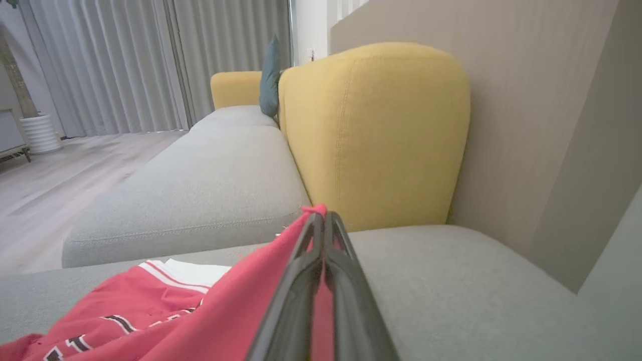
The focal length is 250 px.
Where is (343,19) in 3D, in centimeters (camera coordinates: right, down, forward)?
(11.3, -93.4, 125.6)

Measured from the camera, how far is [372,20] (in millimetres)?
937

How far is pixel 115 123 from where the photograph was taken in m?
3.094

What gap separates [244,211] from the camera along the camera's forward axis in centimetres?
56.3

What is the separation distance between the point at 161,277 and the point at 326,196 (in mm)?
342

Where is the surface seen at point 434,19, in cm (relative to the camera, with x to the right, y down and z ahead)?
(28.2, -45.3, 60.1)

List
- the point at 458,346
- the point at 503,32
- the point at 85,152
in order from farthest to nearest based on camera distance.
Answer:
the point at 85,152 → the point at 503,32 → the point at 458,346

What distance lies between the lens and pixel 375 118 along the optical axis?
44.8 cm

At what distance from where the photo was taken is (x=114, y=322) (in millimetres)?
208

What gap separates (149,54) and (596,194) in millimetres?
3934

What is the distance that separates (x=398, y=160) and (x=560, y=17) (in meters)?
0.313

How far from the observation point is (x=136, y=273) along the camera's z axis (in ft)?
0.974

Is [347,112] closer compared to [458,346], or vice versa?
[458,346]

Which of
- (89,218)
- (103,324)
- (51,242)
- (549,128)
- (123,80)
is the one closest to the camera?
(103,324)

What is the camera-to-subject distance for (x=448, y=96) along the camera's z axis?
0.458m

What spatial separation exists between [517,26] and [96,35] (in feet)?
13.282

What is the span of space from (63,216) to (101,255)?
1.179 m

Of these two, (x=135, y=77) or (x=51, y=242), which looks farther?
(x=135, y=77)

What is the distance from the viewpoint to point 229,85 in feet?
8.130

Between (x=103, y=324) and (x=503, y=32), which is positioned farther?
(x=503, y=32)

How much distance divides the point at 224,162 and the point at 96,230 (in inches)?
15.18

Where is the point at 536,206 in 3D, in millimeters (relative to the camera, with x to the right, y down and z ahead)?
(370, 10, 415)

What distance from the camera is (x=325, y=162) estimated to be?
0.519 metres
